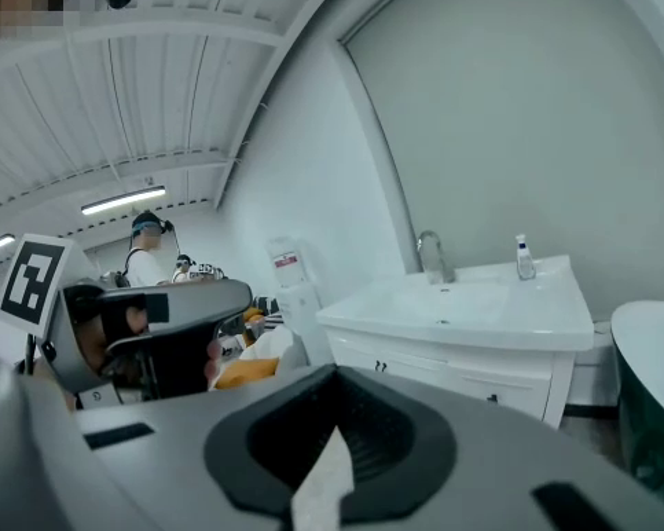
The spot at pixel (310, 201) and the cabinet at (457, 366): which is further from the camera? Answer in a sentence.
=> The spot at pixel (310, 201) is further.
